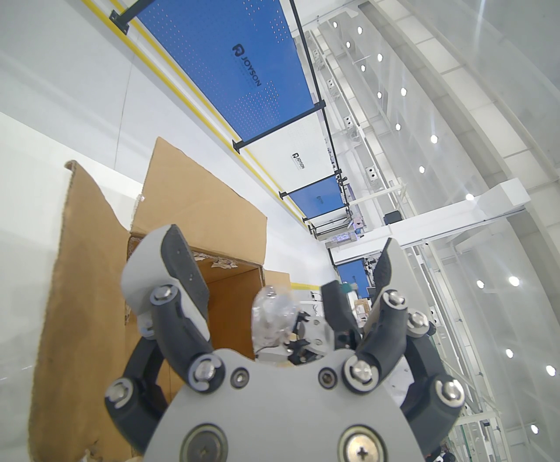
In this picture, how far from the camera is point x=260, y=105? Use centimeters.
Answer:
About 211.5 cm.
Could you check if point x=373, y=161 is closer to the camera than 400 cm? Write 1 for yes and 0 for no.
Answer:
0
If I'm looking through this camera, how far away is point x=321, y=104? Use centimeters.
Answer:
219.3 cm, roughly.
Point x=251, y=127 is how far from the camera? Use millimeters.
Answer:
Maybe 2349 mm.
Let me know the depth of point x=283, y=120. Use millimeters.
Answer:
I'd estimate 2318 mm.
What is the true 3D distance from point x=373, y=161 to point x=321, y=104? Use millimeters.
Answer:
Looks like 5581 mm.
